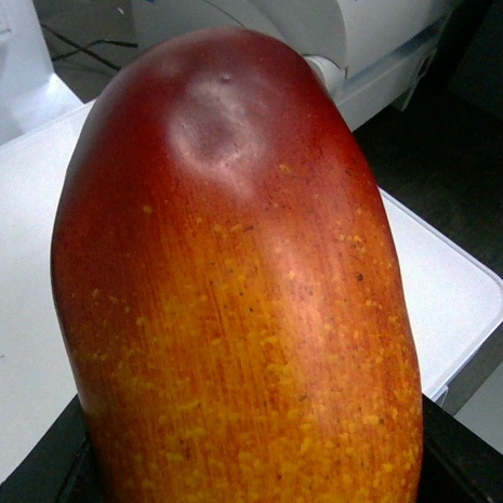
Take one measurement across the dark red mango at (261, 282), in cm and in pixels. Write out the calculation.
Physical size ≈ 5.6 cm
Edge pixels: (59, 322), (396, 257)
Size in the image = sqrt((396 - 59)^2 + (322 - 257)^2) = 343 px
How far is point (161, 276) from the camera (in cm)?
6.2
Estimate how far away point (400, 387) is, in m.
0.070
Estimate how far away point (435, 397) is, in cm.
18.8
